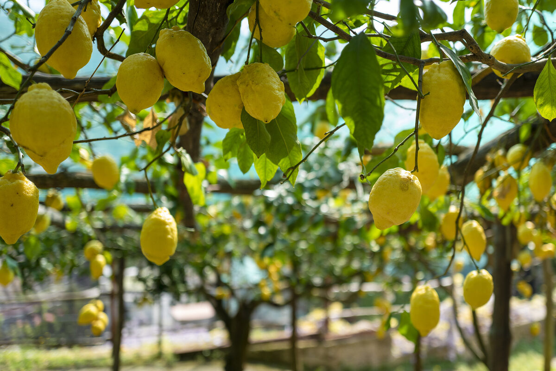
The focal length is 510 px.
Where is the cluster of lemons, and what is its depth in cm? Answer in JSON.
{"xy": [93, 316], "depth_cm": 260.6}
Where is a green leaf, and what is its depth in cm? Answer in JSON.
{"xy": [359, 89], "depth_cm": 61.6}
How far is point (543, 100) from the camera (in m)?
0.87
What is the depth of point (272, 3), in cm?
65.8
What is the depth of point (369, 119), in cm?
60.9
